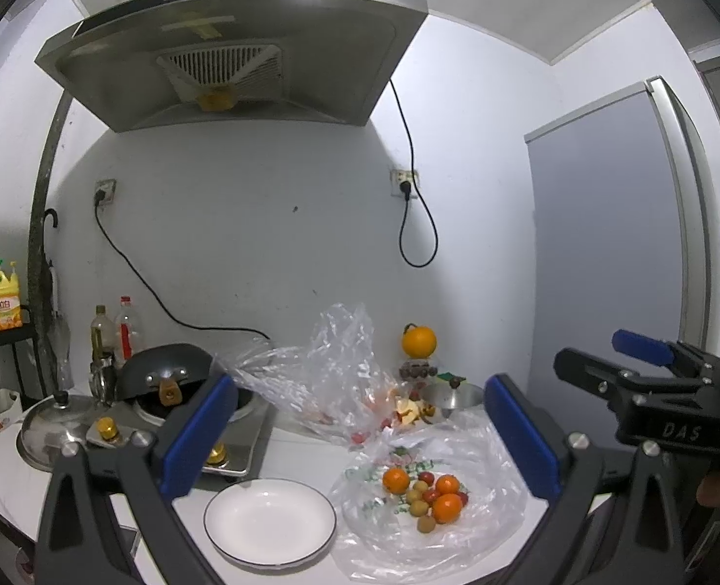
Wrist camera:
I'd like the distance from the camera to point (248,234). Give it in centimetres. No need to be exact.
81 cm
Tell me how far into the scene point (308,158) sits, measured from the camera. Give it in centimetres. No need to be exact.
83 cm
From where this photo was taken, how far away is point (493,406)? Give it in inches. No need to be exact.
4 in
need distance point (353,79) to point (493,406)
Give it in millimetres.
775 mm
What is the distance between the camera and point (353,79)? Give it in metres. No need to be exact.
0.61 m
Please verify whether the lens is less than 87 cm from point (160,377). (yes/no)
yes
